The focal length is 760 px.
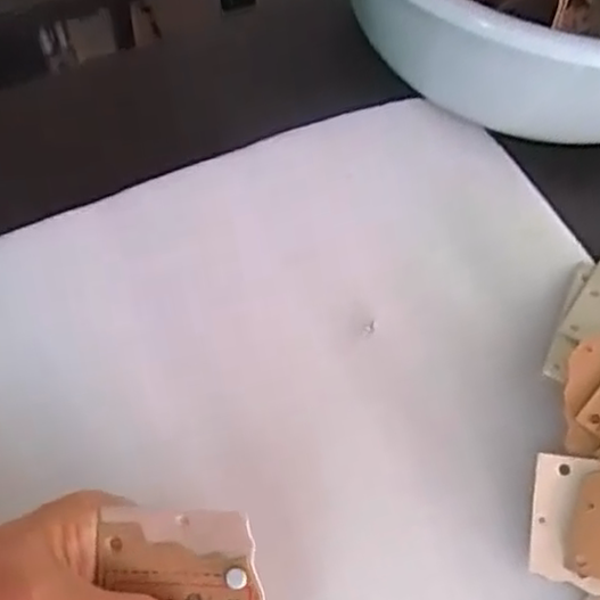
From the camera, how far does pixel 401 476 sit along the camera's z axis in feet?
1.10

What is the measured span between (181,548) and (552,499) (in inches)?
6.56

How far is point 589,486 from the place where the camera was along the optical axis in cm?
32.0

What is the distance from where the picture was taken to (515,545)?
0.32m

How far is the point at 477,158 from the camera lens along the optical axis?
44.6 centimetres

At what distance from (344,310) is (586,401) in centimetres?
11.9

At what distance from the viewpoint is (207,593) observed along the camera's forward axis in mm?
235

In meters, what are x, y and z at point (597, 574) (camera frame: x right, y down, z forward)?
(0.124, 0.115, 0.308)

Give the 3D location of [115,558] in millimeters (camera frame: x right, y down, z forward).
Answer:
(-62, 87, 242)

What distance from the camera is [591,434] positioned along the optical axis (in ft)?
1.09

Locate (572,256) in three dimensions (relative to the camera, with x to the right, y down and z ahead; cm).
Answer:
(14.2, -1.9, 41.5)

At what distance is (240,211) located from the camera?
39.3cm

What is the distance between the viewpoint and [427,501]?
0.33 m

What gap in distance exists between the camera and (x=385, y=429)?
348 mm
